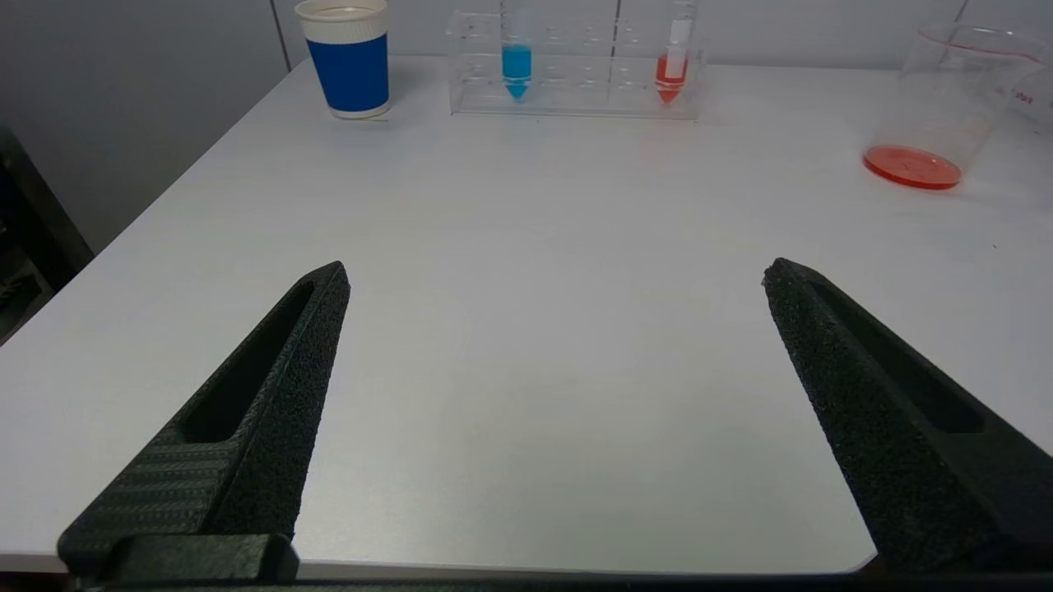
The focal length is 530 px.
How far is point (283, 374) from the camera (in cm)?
8.6
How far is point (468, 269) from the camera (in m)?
0.338
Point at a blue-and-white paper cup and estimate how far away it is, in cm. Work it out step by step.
Pixel: (356, 85)
Edges: (314, 59), (387, 58)
Span in pixels = √((387 − 314)² + (59 − 58)²) = 73 px
Real span ≈ 6.4 cm
Depth = focal length × real span / span in pixels = 530 × 6.4 / 73 = 46.5 cm
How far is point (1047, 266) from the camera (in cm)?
34.8
